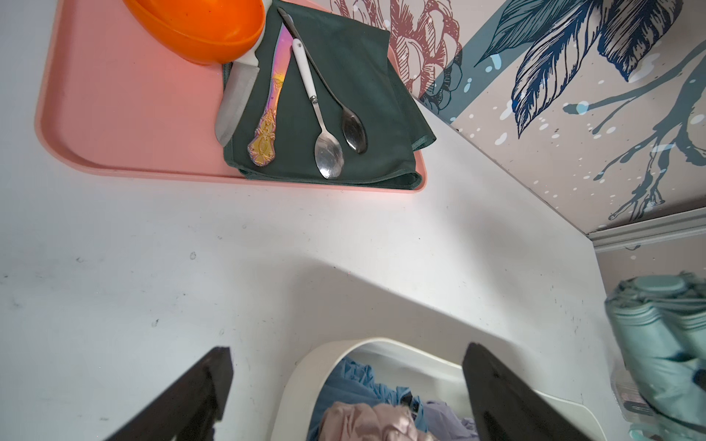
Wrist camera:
lateral and vertical TCP move to the orange bowl @ 209,31 ... left: 5.2 inches, then up: 5.0 inches
end effector tip to the pink tray @ 128,104 distance ... 9.8 inches
fingertip move to the spoon @ 351,124 ... right: 0.1 inches, then up: 1.7 inches, then forward: 10.4 inches
the orange bowl @ 209,31 forward distance from tips along the gripper's pointing direction ... 8.6 inches
